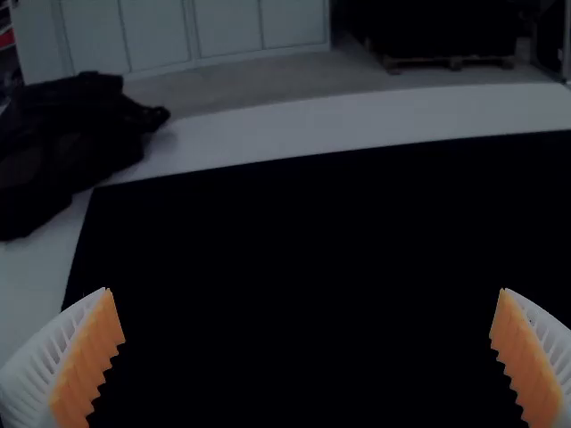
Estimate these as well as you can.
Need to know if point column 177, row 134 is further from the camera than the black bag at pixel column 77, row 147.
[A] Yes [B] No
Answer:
A
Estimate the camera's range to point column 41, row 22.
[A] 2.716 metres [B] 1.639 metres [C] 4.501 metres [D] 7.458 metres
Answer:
A
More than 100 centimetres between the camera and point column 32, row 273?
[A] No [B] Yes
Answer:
A
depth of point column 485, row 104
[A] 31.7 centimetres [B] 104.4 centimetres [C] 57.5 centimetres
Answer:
B
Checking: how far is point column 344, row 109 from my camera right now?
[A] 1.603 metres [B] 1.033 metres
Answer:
B
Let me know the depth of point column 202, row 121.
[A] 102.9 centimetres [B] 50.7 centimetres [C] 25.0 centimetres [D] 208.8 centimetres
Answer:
A
